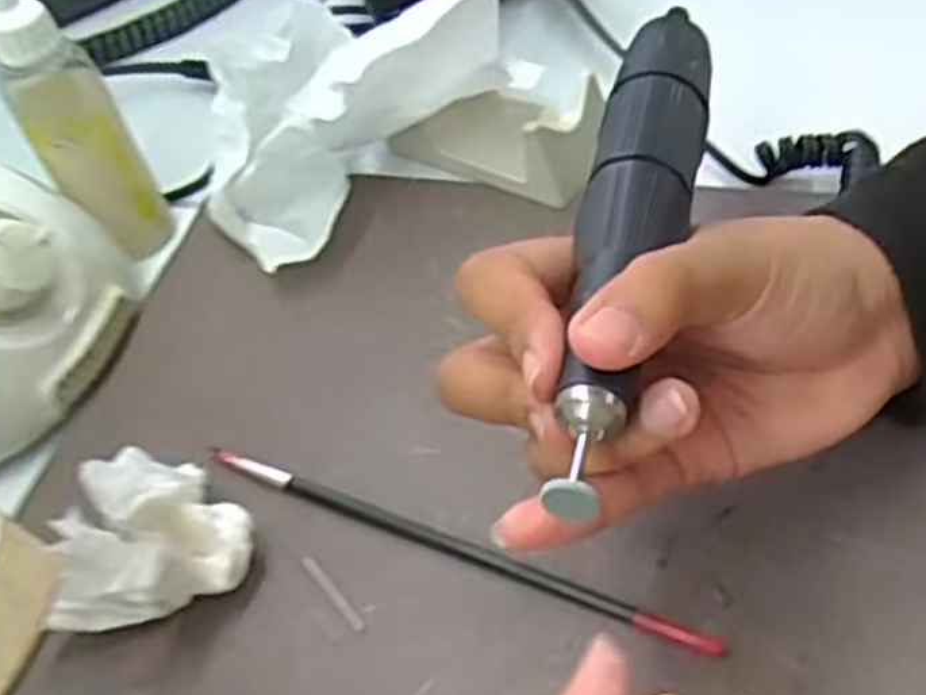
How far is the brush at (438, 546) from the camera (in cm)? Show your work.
Edge pixels: (212, 452), (726, 653)
Actual size across the view ≈ 16.1 cm
Size in the image = √((726 − 212)² + (653 − 452)²) = 552 px
Focal length ≈ 1020 px
Depth = focal length × actual size / size in the image = 1020 × 16.1 / 552 = 29.8 cm
